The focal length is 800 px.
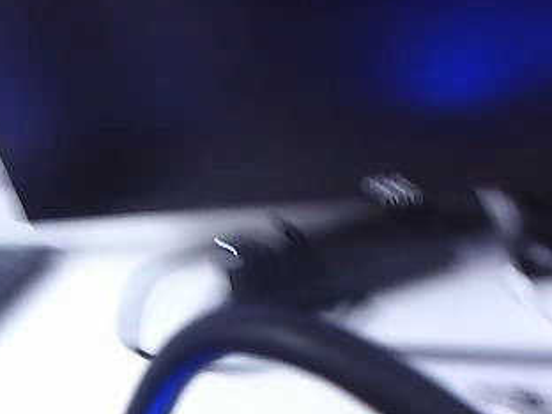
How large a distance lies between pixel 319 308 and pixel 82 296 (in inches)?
8.16

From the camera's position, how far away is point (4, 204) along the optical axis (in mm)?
684

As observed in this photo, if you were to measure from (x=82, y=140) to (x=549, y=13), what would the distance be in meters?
0.275

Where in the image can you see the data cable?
[202,351]

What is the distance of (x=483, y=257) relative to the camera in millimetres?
522

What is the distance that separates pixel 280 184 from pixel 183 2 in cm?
11.5

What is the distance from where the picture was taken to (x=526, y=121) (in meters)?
0.403

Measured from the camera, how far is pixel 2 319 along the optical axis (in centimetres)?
61.2

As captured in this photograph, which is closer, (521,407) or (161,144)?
(521,407)

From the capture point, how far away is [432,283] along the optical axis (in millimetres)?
512

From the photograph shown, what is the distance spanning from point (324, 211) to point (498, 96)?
18.4cm

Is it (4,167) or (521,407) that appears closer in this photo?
(521,407)

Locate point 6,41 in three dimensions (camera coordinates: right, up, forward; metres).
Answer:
(-0.163, 0.100, 0.480)

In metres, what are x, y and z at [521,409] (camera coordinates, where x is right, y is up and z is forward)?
(0.119, -0.099, 0.403)

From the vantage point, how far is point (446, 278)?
0.514m

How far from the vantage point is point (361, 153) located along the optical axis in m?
0.441

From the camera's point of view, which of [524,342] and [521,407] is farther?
[524,342]

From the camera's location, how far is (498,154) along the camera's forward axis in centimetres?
41.7
